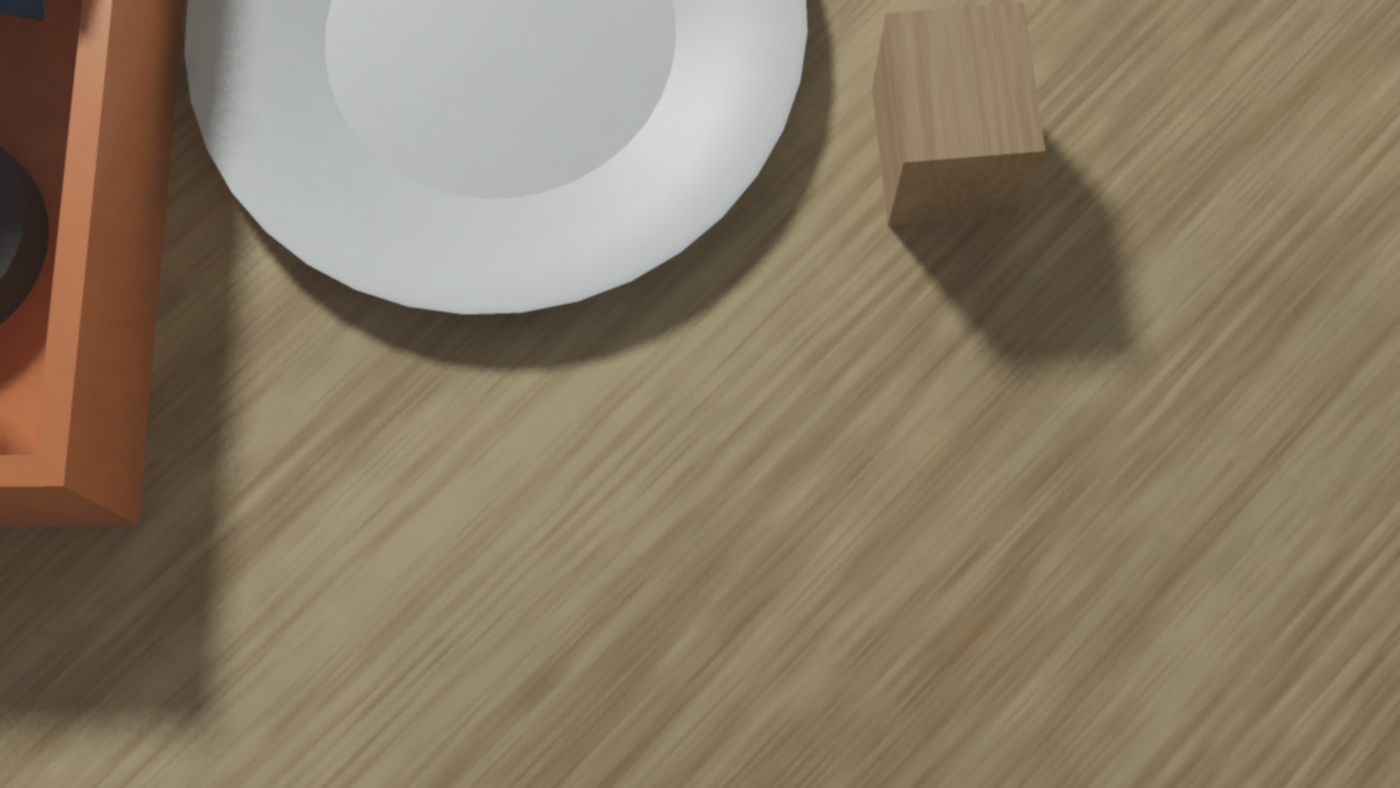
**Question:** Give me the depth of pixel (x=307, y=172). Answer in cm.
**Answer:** 67.3

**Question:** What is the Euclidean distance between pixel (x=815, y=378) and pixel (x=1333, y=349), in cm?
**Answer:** 21.0

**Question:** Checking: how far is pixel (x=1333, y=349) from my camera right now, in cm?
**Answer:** 65.7

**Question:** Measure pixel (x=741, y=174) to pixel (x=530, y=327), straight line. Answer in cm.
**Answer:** 10.7

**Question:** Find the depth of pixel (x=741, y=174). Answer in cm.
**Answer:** 66.2

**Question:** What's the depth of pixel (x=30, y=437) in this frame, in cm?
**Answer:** 65.5

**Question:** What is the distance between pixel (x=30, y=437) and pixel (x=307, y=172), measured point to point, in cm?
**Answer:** 15.4

